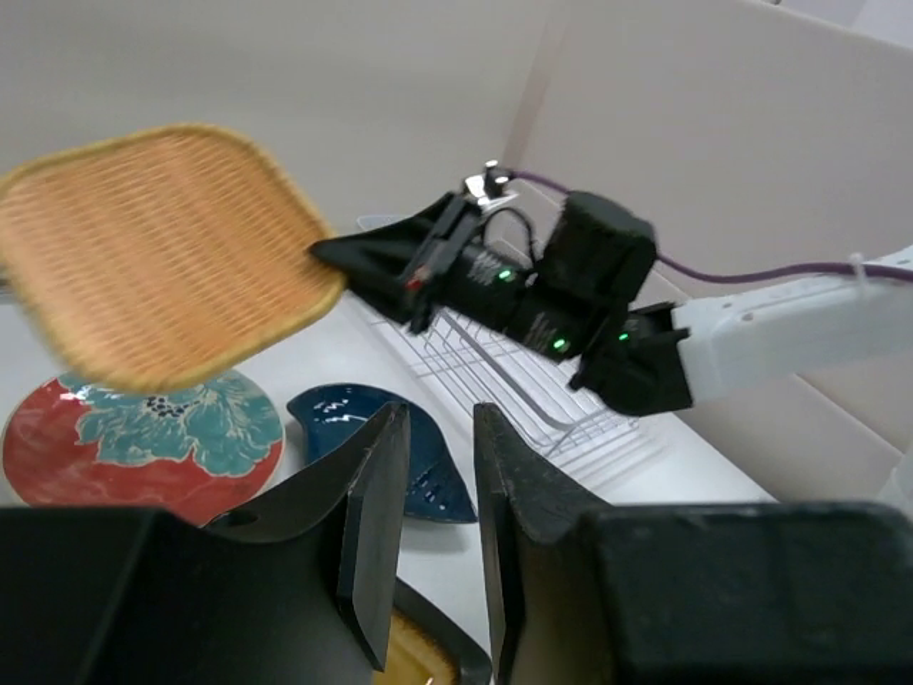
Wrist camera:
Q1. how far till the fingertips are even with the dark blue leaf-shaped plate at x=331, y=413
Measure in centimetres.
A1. 22.9

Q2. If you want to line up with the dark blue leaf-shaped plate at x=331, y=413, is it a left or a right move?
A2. left

